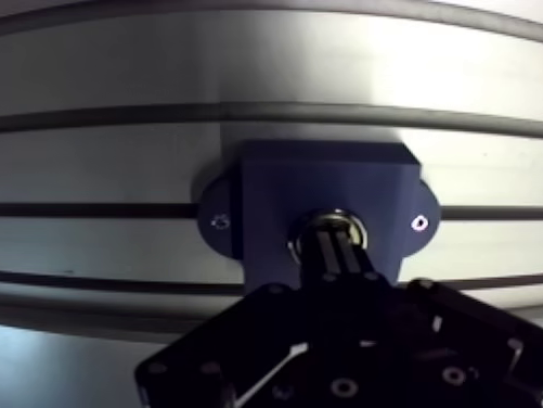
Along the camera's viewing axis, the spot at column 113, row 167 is 0.19 meters out.
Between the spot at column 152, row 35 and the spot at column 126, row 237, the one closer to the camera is the spot at column 152, row 35.
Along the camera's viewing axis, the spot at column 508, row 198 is 0.20 meters out.
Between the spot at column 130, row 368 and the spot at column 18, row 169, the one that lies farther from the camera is the spot at column 130, row 368.
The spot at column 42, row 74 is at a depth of 0.16 meters.
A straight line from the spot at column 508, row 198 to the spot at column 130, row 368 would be 0.25 meters long.
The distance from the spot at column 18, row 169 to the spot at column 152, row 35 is 0.10 meters.
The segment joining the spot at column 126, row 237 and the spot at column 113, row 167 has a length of 0.04 meters.
